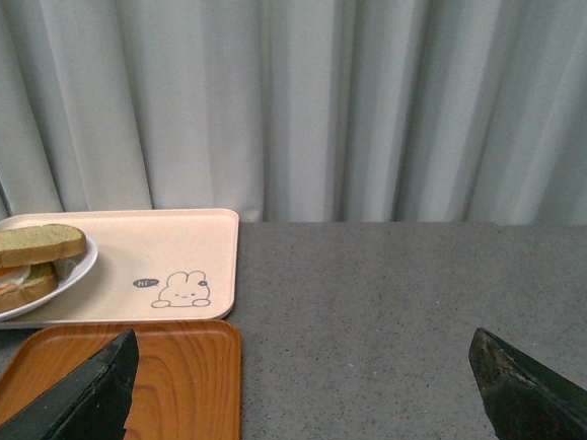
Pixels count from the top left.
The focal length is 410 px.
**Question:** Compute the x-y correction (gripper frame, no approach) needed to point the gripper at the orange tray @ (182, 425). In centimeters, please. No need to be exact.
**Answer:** Left by 8 centimeters, down by 22 centimeters.

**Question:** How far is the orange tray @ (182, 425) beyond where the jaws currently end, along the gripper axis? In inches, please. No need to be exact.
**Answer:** About 5 inches.

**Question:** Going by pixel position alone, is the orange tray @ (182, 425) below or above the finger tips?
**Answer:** Below.

